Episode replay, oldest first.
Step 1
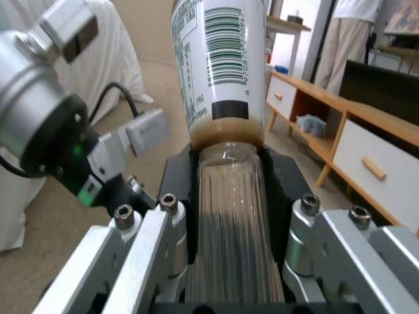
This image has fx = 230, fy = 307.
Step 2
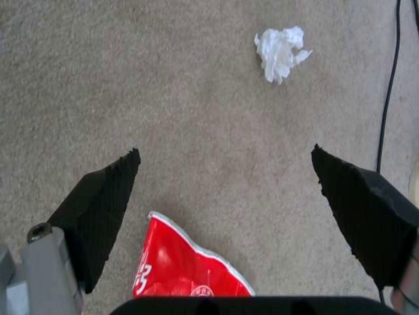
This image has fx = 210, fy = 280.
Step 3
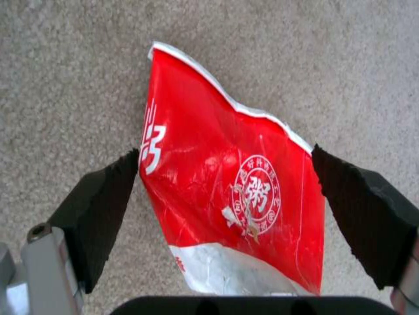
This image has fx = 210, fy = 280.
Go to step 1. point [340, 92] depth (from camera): 1.62 m
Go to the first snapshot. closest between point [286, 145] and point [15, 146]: point [15, 146]
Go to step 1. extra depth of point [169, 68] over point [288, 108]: 1.57 m
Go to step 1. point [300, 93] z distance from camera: 1.63 m
